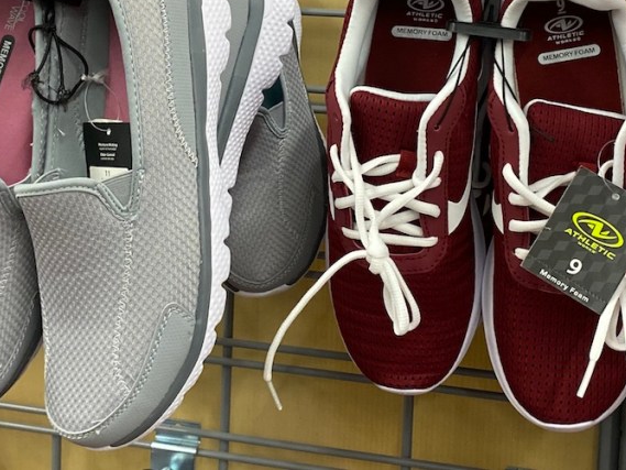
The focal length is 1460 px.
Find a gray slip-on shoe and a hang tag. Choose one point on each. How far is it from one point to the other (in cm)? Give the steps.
Gray slip-on shoe: pixel (145, 210), depth ~ 75.7 cm
Hang tag: pixel (591, 240), depth ~ 77.3 cm
Offset in the image plane ~ 23.7 cm
Depth offset = 77.3 - 75.7 = 1.6 cm
Straight-line distance = sqrt(offset in the image plane**2 + depth offset**2) = sqrt(23.7**2 + 1.6**2) = 23.8 cm
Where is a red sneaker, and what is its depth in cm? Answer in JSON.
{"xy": [534, 171], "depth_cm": 79.7}
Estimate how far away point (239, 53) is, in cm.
82.0
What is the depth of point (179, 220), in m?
0.76
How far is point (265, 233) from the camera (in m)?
0.85
